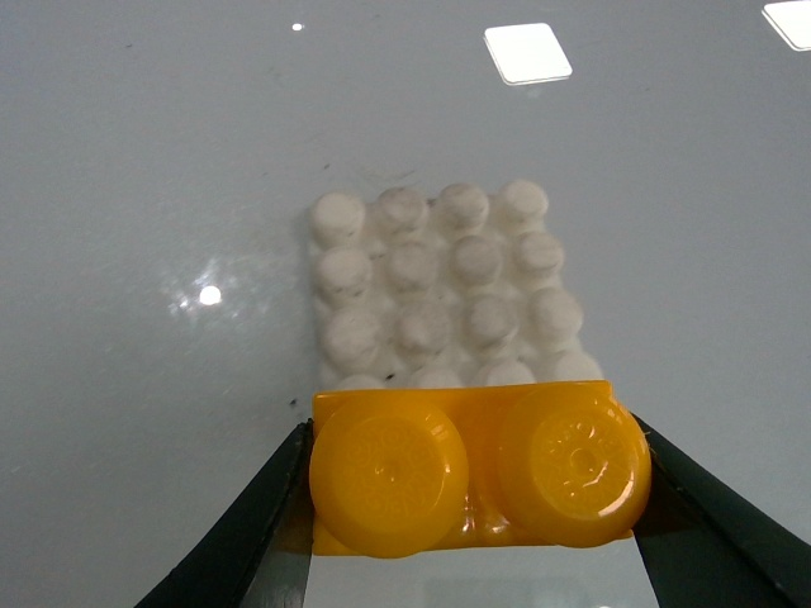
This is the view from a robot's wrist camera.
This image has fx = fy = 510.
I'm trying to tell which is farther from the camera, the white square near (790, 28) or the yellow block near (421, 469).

the white square

